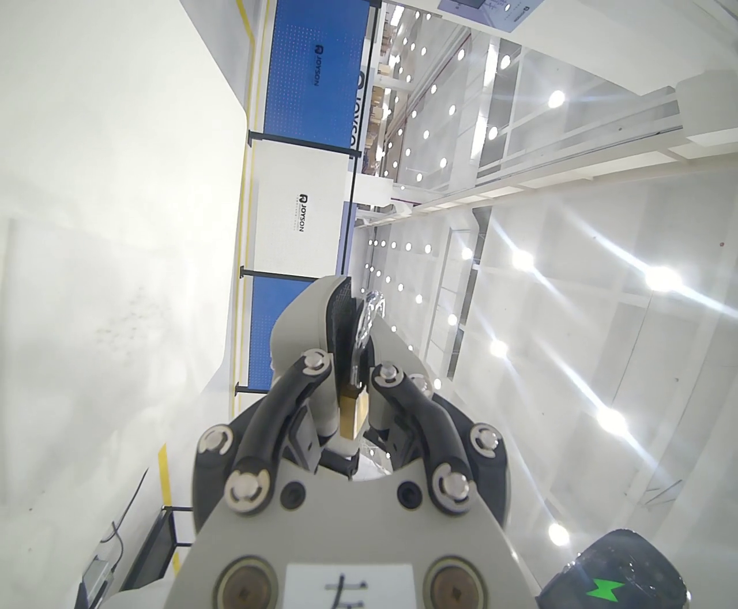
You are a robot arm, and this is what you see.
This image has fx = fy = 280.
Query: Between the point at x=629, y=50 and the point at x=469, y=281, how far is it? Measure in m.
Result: 8.166 m
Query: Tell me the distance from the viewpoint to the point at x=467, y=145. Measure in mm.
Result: 9958 mm
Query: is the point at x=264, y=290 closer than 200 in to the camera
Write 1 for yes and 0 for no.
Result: 1
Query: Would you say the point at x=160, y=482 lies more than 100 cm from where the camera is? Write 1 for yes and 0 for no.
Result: 1
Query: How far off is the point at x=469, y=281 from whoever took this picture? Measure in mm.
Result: 10218 mm
